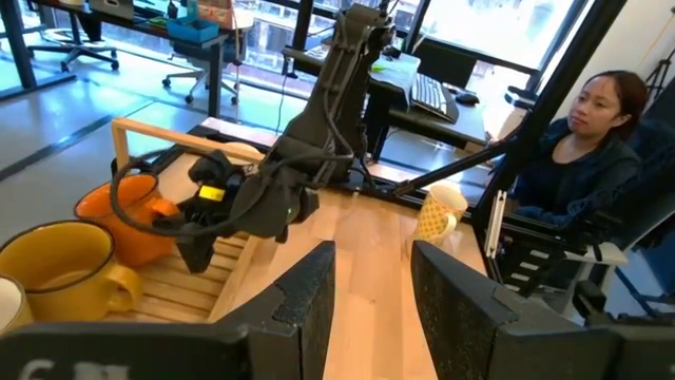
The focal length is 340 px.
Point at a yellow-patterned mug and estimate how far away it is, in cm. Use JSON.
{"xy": [446, 205], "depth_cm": 69.3}
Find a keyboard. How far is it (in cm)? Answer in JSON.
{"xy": [432, 96], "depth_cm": 136.8}
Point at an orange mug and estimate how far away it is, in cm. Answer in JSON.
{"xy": [141, 247], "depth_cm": 47.7}
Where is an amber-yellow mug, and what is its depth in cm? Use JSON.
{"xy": [80, 286], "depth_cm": 37.7}
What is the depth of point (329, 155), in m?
0.43
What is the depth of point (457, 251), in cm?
75.1
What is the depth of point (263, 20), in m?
3.21
